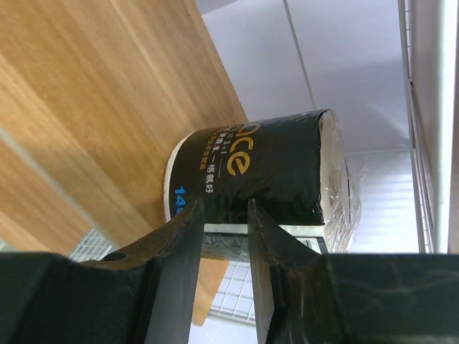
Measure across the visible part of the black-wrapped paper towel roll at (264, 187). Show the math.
Actual span: about 12.0 cm
Opposite edges: (164, 199), (347, 178)
Span in the image = sqrt((347 - 164)^2 + (199 - 178)^2) = 184 px
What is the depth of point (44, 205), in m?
0.344
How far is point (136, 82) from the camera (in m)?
0.182
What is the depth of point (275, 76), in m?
0.375
